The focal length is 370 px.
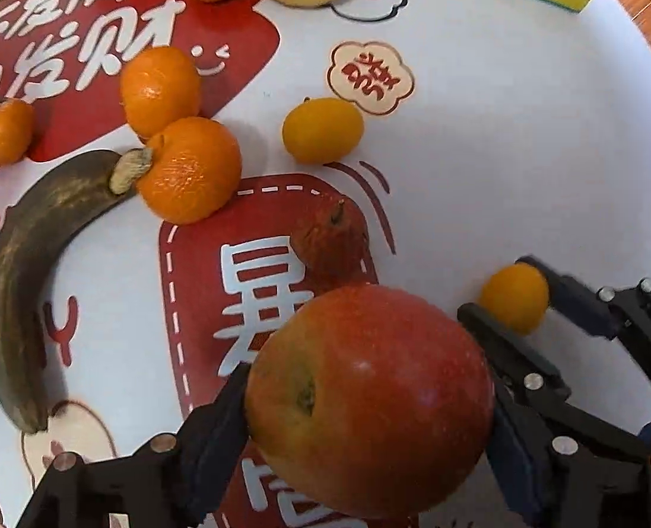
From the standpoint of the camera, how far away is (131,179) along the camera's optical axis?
0.399 ft

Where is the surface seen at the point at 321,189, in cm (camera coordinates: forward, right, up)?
(16.7, -0.2, 3.4)

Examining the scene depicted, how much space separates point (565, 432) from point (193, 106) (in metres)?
0.19

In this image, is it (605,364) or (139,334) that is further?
(605,364)

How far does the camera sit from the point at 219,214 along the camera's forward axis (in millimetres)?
159

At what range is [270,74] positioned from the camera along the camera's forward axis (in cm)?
17.8

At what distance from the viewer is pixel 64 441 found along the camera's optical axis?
128mm

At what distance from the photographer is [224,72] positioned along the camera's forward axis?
176 millimetres

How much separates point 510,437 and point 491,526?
0.13m

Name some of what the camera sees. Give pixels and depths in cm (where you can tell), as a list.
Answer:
- dark banana [35,262]
- small red fruit [332,245]: 13.8 cm
- big red apple [371,402]: 7.1 cm

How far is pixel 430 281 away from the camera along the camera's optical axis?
0.539 feet

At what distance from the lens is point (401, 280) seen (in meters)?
0.16

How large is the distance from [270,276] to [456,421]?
103mm

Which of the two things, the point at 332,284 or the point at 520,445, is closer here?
the point at 520,445

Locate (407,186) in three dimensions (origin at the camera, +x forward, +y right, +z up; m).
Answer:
(0.173, 0.040, 0.038)

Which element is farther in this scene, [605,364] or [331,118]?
[605,364]

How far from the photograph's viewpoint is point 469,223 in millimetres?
173

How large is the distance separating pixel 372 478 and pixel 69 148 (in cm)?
20.8
